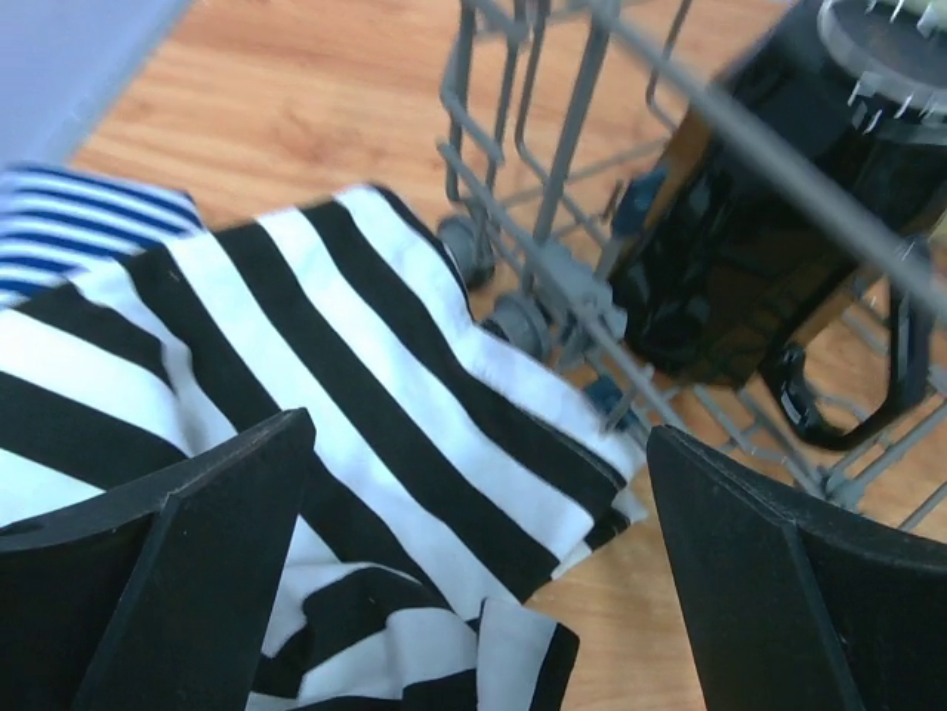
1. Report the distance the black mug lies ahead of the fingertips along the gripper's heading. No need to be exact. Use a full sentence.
The along-axis distance from the fingertips to the black mug works out to 54 millimetres.
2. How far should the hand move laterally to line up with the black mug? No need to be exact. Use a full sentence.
The sideways correction needed to align the end effector with the black mug is 76 millimetres right.
